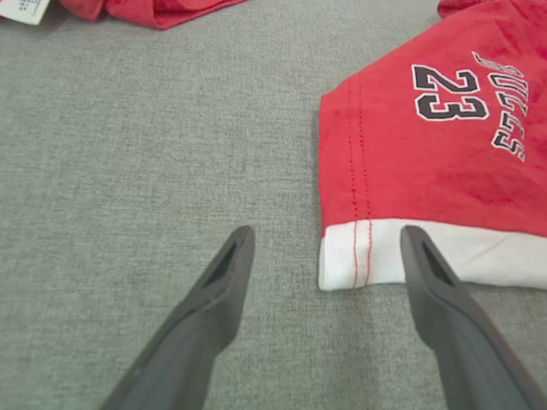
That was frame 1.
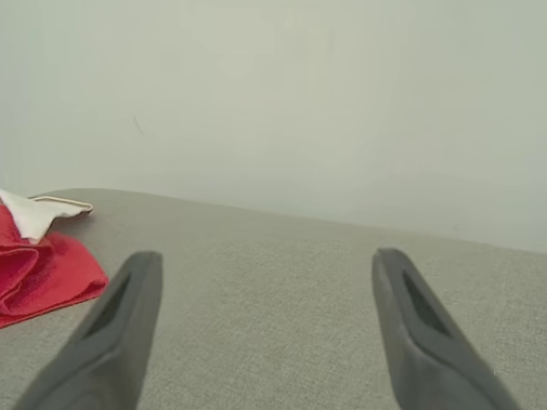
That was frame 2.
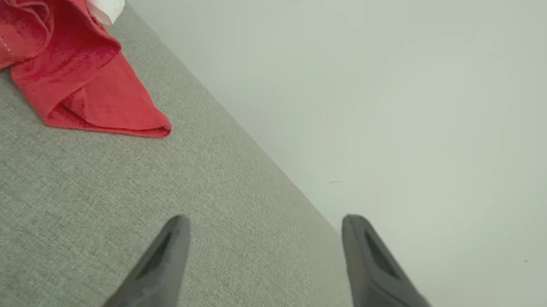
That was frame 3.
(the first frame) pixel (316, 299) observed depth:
0.113 meters
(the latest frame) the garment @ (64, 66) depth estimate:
0.186 meters
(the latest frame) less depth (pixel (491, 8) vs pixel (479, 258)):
pixel (491, 8)
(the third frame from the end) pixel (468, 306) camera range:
0.071 meters
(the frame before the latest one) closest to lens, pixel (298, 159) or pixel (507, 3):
pixel (507, 3)
